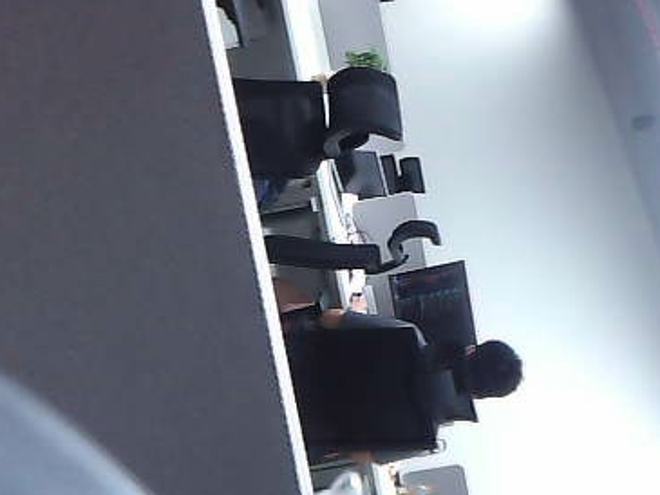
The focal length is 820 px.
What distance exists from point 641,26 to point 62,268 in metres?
4.401

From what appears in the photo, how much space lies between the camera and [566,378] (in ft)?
13.136

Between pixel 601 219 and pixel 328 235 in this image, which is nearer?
pixel 328 235

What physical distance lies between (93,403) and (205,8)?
0.171m

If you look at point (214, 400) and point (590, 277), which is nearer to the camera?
point (214, 400)

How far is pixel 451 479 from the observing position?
138.60 inches

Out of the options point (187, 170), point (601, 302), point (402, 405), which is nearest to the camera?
point (187, 170)

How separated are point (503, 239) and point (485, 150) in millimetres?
481

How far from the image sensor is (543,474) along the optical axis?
151.61 inches

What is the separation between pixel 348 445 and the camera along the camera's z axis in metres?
2.836

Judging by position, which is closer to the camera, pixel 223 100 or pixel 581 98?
pixel 223 100

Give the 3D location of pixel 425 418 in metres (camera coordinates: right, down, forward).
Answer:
(0.319, 0.565, 2.749)

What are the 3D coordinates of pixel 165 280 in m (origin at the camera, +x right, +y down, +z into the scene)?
(-0.068, 0.014, 0.348)

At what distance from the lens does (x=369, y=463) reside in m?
2.988

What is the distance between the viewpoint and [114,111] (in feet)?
1.120

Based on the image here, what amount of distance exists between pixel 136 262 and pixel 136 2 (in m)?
0.107

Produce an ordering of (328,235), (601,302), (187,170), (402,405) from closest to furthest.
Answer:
(187,170), (402,405), (328,235), (601,302)

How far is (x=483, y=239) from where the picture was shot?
421.0 centimetres

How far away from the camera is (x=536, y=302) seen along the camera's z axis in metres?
4.115

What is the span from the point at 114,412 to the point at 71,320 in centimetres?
4.2

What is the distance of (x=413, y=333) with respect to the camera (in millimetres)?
2688

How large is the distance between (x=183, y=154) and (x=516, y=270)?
395.5cm

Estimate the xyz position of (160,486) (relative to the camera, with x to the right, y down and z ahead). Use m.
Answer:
(-0.071, 0.100, 0.357)
